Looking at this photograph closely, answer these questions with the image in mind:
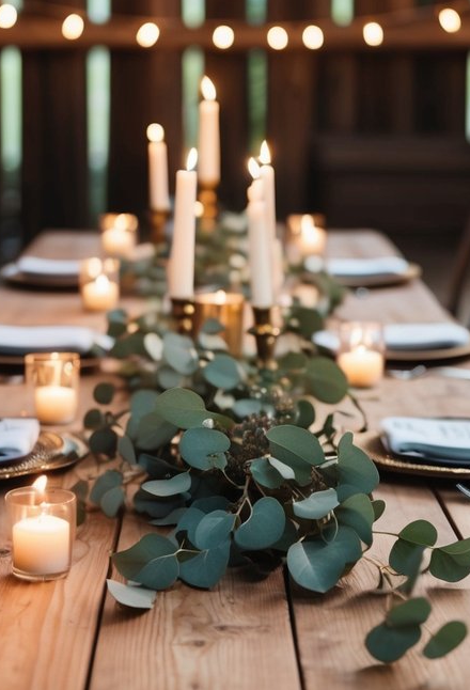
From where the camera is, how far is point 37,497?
160 cm

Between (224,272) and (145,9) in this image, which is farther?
(145,9)

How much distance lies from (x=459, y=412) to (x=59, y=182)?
20.2 ft

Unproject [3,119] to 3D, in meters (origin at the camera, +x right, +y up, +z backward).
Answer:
(-1.32, 1.29, -8.17)

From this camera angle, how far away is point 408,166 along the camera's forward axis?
7939 millimetres

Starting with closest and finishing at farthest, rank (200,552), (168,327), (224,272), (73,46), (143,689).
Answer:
(143,689) < (200,552) < (168,327) < (224,272) < (73,46)

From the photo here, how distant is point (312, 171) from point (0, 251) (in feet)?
6.10

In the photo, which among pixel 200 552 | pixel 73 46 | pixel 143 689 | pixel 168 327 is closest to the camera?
pixel 143 689

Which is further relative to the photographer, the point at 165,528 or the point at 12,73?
the point at 12,73

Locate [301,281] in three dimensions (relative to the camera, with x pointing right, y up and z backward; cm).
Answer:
(15, 14, -318)

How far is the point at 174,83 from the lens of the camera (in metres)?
8.06

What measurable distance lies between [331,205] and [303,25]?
1.05 meters

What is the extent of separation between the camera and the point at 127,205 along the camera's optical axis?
8.30 m

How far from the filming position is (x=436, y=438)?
2051 millimetres

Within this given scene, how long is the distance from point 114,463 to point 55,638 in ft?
2.14

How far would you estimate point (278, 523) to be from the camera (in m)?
1.54

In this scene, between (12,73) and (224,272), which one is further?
(12,73)

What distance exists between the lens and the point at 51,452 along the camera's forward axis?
80.6 inches

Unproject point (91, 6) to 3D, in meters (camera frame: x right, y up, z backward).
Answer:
(-0.83, 1.96, -8.26)

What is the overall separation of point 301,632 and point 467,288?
228 inches

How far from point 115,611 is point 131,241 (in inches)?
102

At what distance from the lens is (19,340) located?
9.30ft

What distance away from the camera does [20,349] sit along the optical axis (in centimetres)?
277
